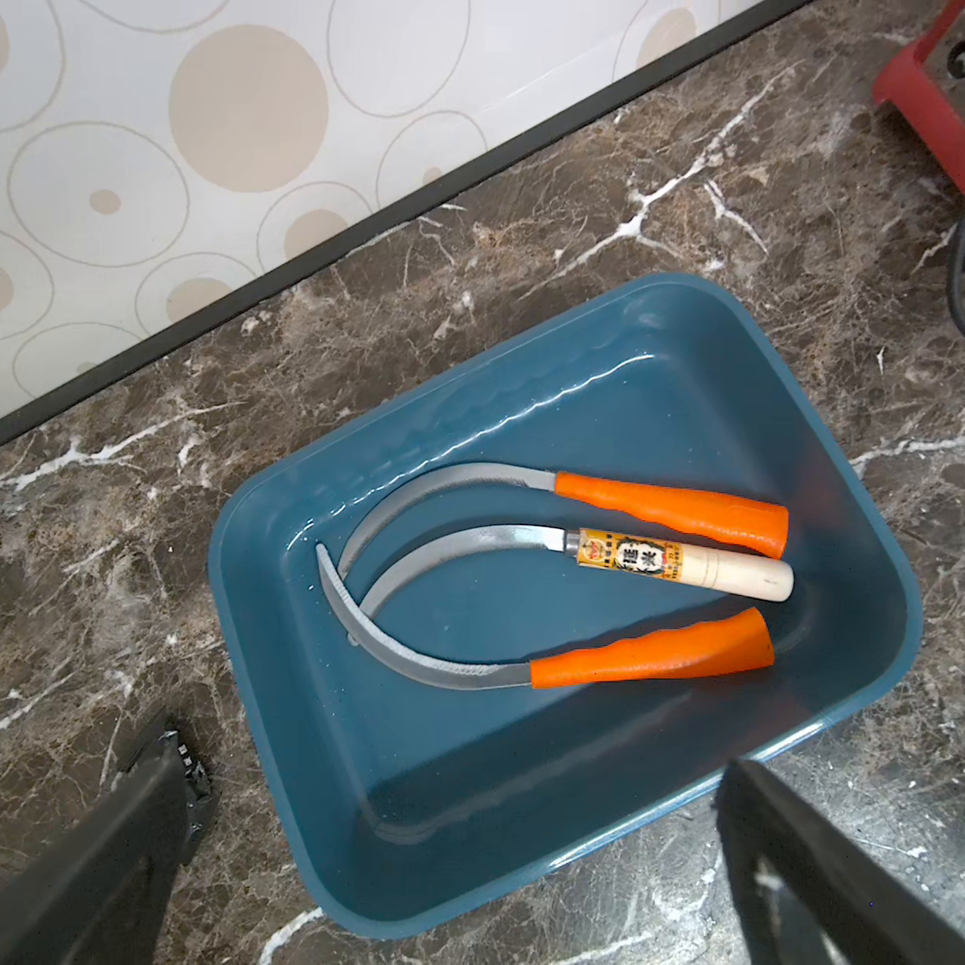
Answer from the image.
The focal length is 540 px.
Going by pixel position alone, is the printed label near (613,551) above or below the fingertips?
In the shot, the printed label near (613,551) is above the fingertips.
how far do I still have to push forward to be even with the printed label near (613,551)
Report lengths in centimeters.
22.2 centimeters or so.
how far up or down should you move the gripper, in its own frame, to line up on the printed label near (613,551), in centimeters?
It's 10.2 centimeters down in the gripper's frame.
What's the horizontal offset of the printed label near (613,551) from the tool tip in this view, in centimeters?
Roughly 10.0 centimeters to the right.
